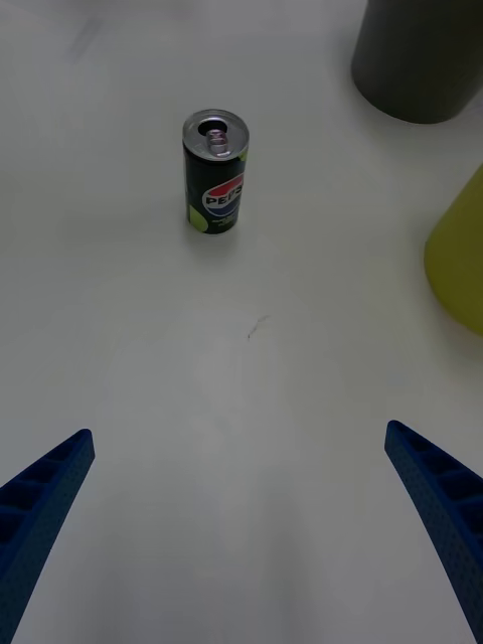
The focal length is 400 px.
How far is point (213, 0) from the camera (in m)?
0.511
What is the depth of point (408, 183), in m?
0.434
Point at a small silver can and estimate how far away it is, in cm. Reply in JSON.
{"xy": [215, 172], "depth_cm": 30.4}
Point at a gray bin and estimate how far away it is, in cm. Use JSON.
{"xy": [421, 57], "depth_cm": 40.2}
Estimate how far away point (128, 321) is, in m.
0.339
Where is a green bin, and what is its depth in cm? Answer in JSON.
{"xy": [460, 261], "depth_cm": 34.1}
